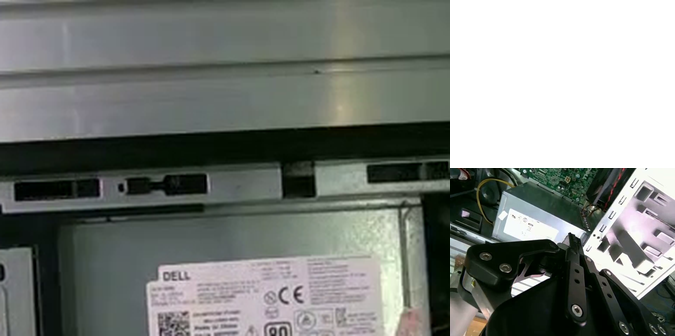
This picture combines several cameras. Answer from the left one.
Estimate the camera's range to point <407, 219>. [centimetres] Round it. It's roughly 24 cm from the lens.
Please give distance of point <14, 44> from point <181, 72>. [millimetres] About 95 mm, straight-line.
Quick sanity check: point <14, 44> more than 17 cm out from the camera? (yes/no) yes
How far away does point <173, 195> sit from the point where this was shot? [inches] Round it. Roughly 9 in from the viewpoint.
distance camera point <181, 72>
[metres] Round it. Estimated at 0.40 m.
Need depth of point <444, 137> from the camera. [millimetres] It's roughly 235 mm from the lens.
